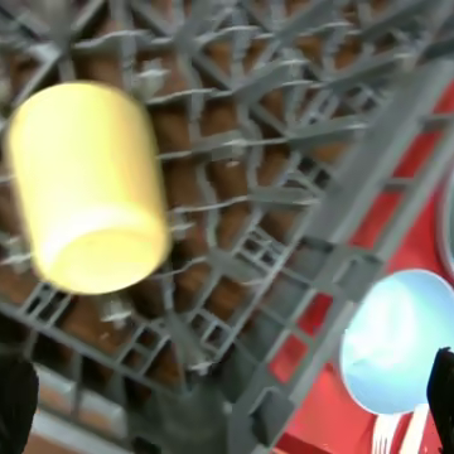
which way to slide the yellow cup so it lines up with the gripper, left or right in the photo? Right.
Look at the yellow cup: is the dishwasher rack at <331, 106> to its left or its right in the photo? Right.
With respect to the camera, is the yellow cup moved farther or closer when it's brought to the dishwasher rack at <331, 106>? Farther.
